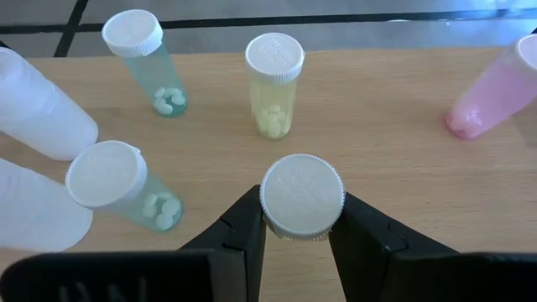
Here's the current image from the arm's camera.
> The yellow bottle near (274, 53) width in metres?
0.023m.
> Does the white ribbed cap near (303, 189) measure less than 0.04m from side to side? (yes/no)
Yes.
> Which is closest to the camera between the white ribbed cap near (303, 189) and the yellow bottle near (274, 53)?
The white ribbed cap.
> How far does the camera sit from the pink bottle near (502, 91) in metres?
0.139m.
